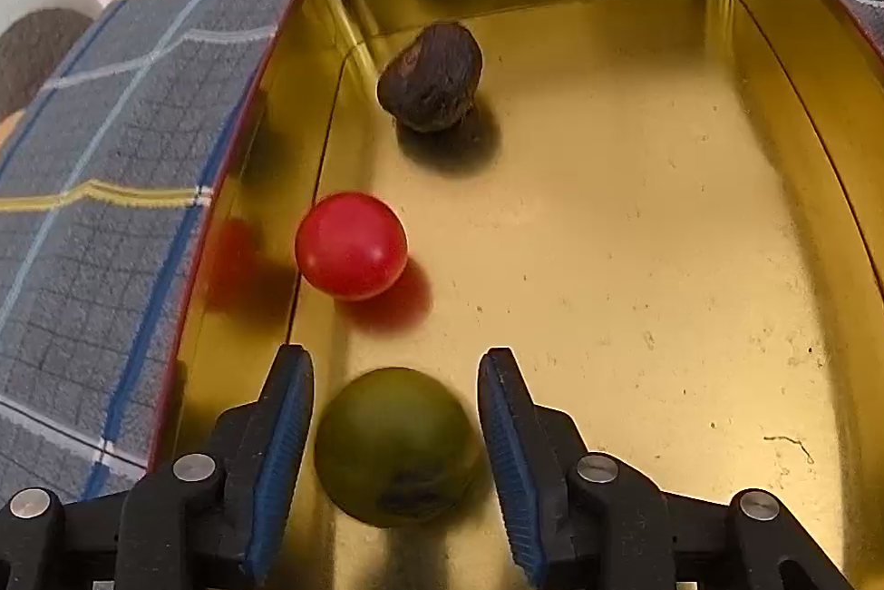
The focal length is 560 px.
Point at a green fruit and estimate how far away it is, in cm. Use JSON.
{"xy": [396, 447], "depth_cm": 10.1}
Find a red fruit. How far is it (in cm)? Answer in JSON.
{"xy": [351, 244], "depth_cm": 14.6}
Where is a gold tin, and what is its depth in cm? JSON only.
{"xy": [843, 183], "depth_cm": 12.6}
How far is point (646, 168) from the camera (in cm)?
16.0
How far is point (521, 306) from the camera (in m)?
0.149
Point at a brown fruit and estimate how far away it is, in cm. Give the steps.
Pixel: (431, 76)
Endpoints: (397, 120), (476, 41)
Size in the image = √((476 − 397)² + (120 − 41)²) = 112 px
Real size ≈ 3.8 cm
Distance from the camera = focal length × real size / size in the image = 560 × 3.8 / 112 = 19.0 cm
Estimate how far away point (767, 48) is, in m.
0.165
